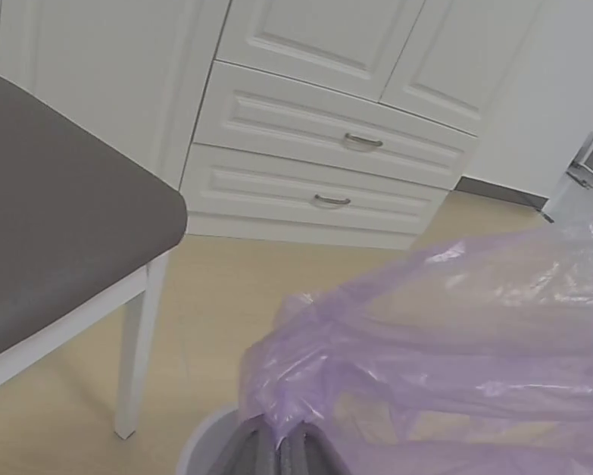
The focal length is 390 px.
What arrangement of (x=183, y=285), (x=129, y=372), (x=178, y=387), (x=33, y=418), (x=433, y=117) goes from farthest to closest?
(x=433, y=117), (x=183, y=285), (x=178, y=387), (x=33, y=418), (x=129, y=372)

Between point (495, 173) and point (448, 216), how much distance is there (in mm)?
615

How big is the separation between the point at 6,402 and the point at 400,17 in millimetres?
1024

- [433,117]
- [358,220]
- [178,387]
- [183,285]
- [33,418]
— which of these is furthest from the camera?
[358,220]

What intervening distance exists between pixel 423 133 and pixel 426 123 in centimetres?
3.1

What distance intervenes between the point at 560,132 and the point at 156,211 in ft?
8.141

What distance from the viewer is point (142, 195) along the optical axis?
0.301 m

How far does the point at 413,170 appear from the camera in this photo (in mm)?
1059

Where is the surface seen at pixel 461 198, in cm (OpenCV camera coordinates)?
(86.6, -19.8, 197.3)

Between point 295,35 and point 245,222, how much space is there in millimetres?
479

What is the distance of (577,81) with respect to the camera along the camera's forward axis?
1810 millimetres

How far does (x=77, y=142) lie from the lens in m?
0.331

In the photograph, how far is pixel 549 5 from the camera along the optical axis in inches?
32.96

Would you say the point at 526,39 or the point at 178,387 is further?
the point at 526,39

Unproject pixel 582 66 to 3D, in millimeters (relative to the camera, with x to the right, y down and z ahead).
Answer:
(1567, -908, 1744)

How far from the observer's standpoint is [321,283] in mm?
1020

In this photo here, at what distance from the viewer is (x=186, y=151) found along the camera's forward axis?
0.810m

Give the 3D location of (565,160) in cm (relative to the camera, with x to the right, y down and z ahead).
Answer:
(173.5, -47.5, 222.0)

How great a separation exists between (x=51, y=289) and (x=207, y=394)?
0.514m

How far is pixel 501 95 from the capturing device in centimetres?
99.3

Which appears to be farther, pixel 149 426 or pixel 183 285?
pixel 183 285

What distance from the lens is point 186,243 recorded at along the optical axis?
3.121ft

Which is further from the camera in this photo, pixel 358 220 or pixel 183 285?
pixel 358 220
